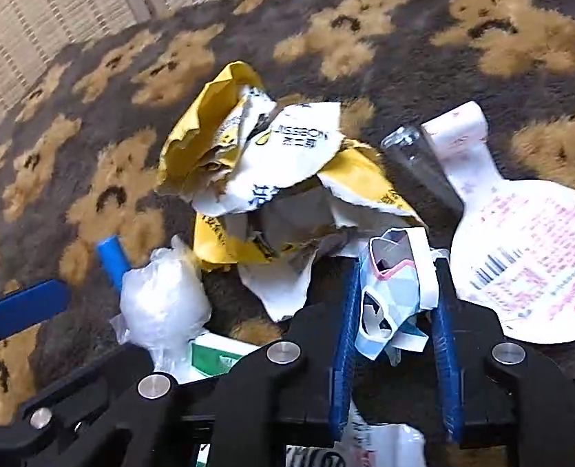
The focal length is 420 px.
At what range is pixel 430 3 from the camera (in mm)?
283

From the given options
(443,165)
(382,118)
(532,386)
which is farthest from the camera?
(382,118)

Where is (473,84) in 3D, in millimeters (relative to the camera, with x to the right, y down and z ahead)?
(105, -85, 215)

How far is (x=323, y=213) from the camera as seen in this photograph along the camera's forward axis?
0.147 metres

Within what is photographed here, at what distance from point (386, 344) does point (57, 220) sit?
27.5cm

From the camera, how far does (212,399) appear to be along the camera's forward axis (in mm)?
82

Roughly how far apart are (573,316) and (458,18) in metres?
0.235

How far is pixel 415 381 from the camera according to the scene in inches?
5.65

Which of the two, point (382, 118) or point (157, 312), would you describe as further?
point (382, 118)

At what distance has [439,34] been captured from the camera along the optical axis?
25.4cm

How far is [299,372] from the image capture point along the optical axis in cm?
8.2

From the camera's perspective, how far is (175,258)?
0.170 metres

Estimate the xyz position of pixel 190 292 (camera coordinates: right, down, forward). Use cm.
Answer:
(-3.9, 2.4, 16.6)

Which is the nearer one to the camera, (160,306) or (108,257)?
(160,306)

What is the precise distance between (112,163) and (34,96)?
0.359m

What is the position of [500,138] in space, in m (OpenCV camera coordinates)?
(0.104, -0.046, 0.186)

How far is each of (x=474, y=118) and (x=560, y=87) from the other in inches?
4.33

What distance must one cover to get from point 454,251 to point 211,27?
36.2 centimetres

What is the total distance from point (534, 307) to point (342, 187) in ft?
0.249

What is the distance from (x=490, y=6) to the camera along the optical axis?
9.99 inches

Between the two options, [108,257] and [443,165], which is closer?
[443,165]

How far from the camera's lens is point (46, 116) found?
1.471 ft

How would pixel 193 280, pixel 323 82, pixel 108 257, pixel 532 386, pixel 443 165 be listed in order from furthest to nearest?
pixel 323 82 > pixel 108 257 > pixel 193 280 > pixel 443 165 > pixel 532 386
